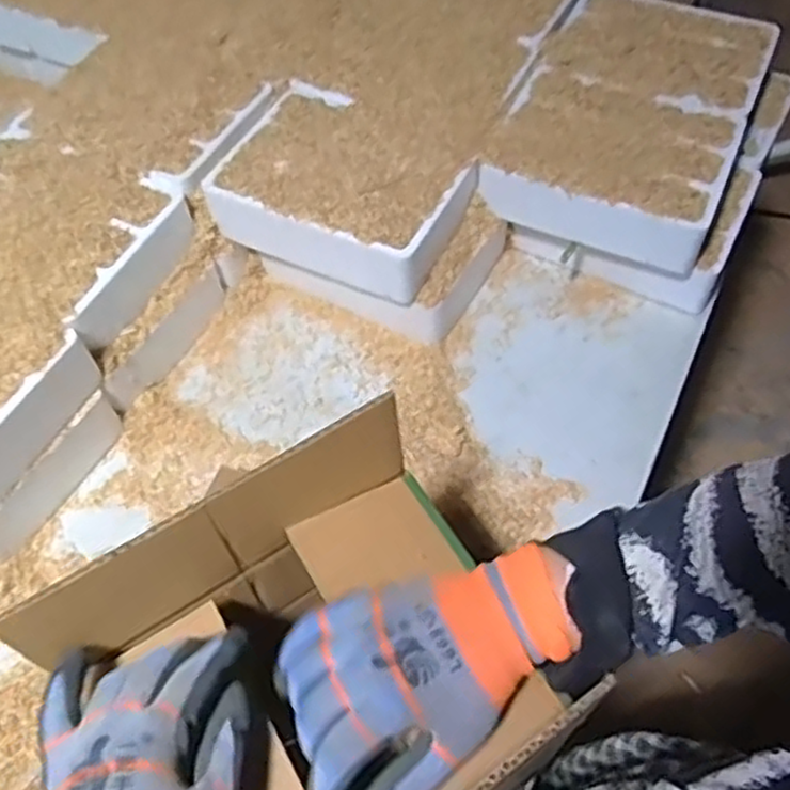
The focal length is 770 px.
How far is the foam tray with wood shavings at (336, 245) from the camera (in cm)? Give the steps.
Opposite edges: (235, 143), (444, 249)
True size ≈ 24.9 cm
Size in pixels = √((444 − 235)² + (249 − 143)²) = 234 px
Distance from the camera = focal length × true size / size in pixels = 770 × 24.9 / 234 = 81.9 cm
